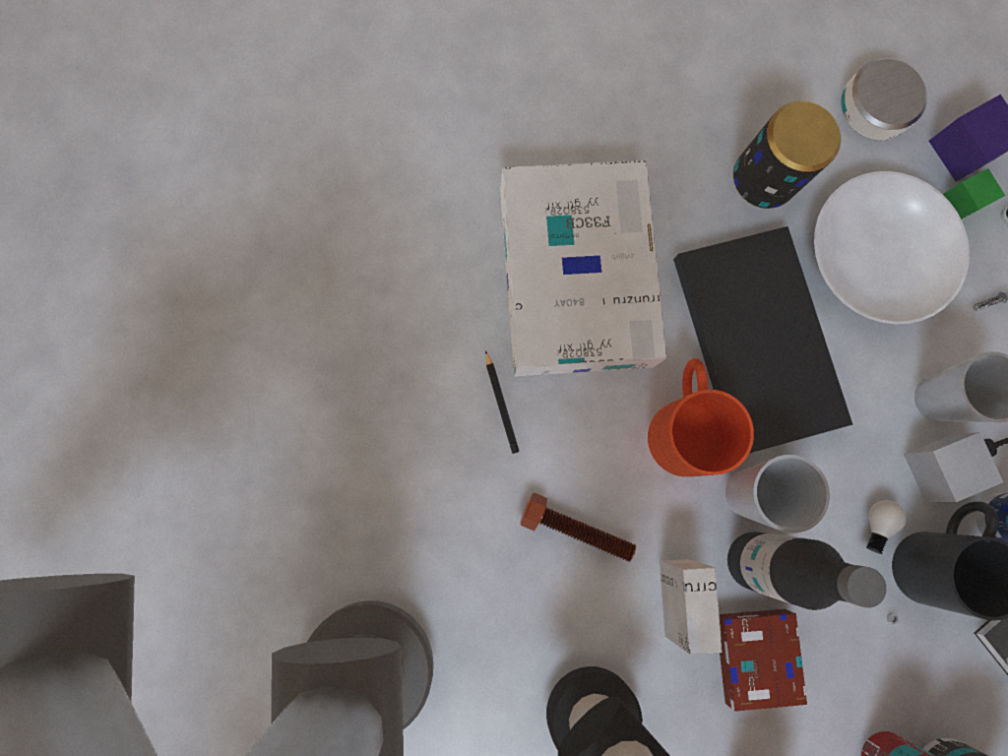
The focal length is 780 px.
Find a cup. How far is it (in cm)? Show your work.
Pixel: (979, 388)
Endpoints: (961, 362), (961, 420)
Size in the image = 420 - 362 = 58 px
True size ≈ 5.9 cm
Distance from the camera = focal length * true size / size in the image = 780 * 5.9 / 58 = 79.3 cm
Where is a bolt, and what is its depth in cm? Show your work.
Pixel: (574, 529)
Endpoints: (525, 508), (633, 554)
Size in the image = sqrt((633 - 525)^2 + (554 - 508)^2) = 117 px
True size ≈ 11.9 cm
Distance from the camera = focal length * true size / size in the image = 780 * 11.9 / 117 = 79.3 cm
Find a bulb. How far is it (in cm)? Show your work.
Pixel: (884, 524)
Endpoints: (885, 546), (889, 500)
Size in the image = sqrt((889 - 885)^2 + (546 - 500)^2) = 46 px
True size ≈ 4.8 cm
Distance from the camera = focal length * true size / size in the image = 780 * 4.8 / 46 = 81.4 cm
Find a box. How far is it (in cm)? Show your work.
Pixel: (763, 336)
Endpoints: (730, 241), (793, 440)
Size in the image = sqrt((793 - 730)^2 + (440 - 241)^2) = 209 px
True size ≈ 22.1 cm
Distance from the camera = focal length * true size / size in the image = 780 * 22.1 / 209 = 82.5 cm
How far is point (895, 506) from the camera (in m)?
0.802
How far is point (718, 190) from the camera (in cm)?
87.5
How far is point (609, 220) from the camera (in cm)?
80.1
